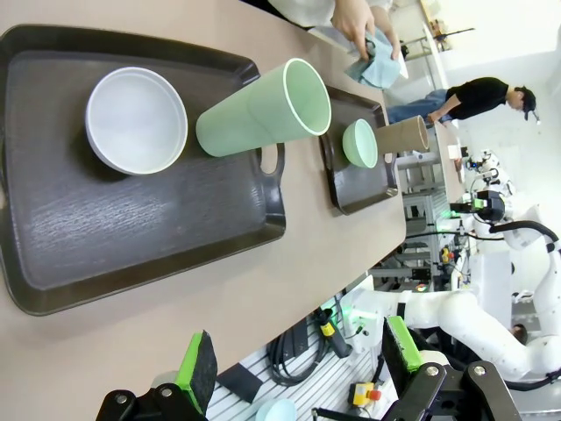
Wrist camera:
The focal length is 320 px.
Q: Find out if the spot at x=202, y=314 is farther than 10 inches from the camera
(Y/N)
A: Y.
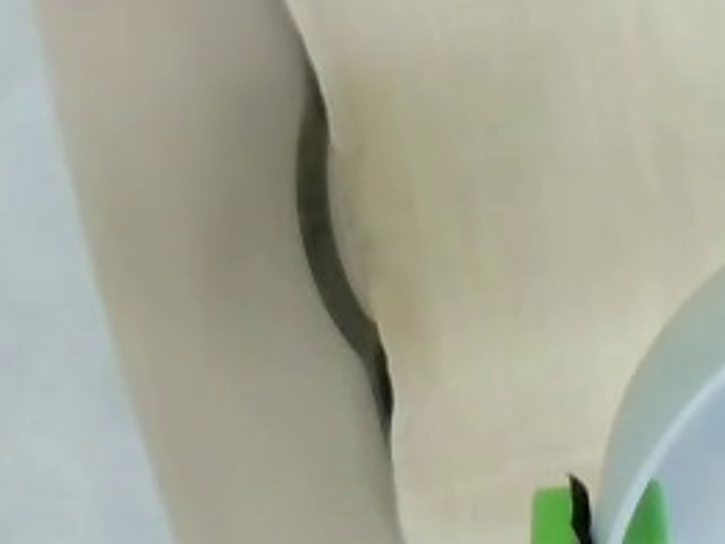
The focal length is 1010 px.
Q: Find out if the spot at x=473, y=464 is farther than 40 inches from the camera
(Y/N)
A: N.
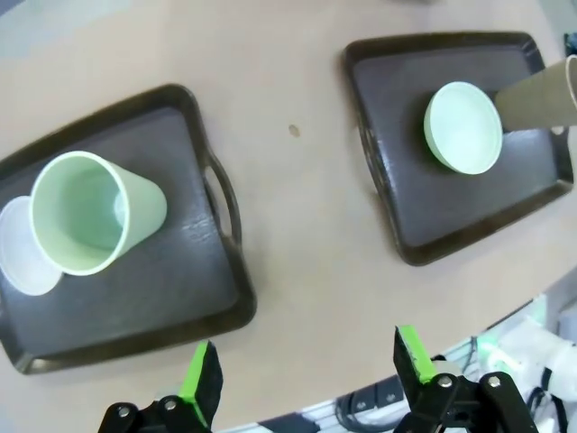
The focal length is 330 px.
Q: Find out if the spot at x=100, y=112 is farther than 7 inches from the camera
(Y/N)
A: Y.
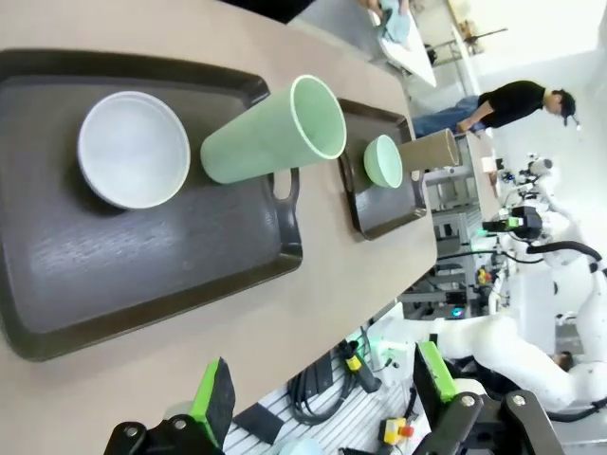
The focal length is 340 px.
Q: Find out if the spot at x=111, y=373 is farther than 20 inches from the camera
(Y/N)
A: N.
